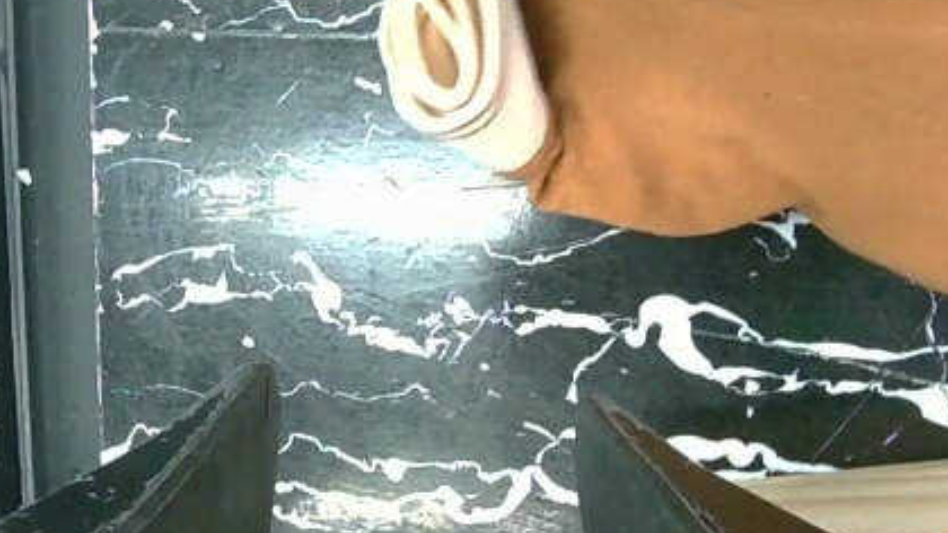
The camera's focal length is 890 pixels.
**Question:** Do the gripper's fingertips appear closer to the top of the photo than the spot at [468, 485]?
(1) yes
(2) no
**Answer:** 1

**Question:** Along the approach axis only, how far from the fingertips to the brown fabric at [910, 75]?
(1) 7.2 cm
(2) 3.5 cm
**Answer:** 1

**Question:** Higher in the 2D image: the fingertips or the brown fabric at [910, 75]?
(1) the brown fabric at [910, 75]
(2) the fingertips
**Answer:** 1

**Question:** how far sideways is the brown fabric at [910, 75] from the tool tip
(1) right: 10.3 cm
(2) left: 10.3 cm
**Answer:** 1

